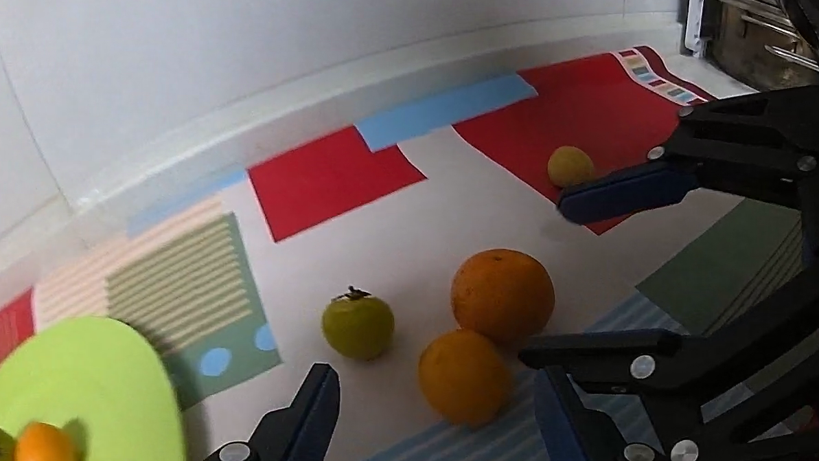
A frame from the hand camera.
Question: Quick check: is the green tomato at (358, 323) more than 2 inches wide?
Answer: no

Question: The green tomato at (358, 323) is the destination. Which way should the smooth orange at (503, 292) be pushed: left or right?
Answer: left

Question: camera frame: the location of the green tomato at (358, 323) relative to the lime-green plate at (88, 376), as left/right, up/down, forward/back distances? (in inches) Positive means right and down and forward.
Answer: 6, -1, 0

